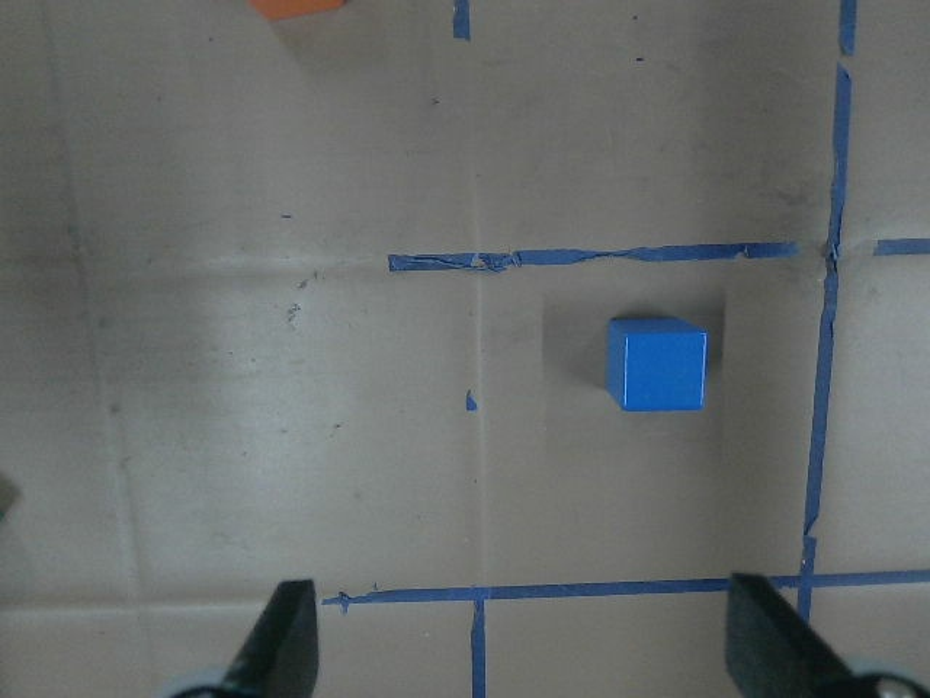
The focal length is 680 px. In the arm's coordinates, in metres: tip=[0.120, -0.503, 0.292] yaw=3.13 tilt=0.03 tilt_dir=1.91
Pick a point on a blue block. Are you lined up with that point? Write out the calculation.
Blue block: at (657, 355)
Going straight down, the gripper lands at: (482, 374)
Error right in the picture ~ 0.103 m
Error up in the picture ~ 0.018 m
Picture right, in the arm's axes = (cos(yaw), sin(yaw)) = (cos(3.13), sin(3.13)) = (-1.000, 0.012)
Picture up, in the arm's axes = (-sin(yaw), cos(yaw)) = (-0.012, -1.000)
Move = error right * picture right + error up * picture up = 0.103 * (-1.000, 0.012) + 0.018 * (-0.012, -1.000) = (-0.103, -0.017) m
New position = tip + move = (0.120, -0.503) + (-0.103, -0.017) = (0.017, -0.520) m
Length of the move = sqrt((-0.103)**2 + (-0.017)**2) = 0.104 m
Lined up (within 0.02 m)? 0.104 >= 0.02, so no
